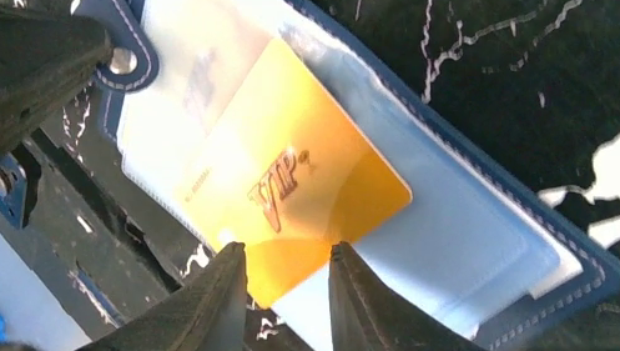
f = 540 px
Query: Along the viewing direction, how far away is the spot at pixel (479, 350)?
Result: It's about 7.6 centimeters away.
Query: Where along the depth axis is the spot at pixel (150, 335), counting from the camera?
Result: Roughly 8.0 centimeters from the viewpoint.
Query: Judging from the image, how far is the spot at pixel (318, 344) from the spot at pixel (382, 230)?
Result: roughly 6.6 centimeters
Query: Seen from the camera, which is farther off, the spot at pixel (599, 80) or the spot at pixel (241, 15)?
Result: Probably the spot at pixel (241, 15).
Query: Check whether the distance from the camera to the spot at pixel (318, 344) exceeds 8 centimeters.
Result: Yes
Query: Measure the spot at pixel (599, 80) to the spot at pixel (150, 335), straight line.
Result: Just about 9.7 centimeters.
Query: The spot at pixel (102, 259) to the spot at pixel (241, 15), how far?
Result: Somewhere around 19.9 centimeters.
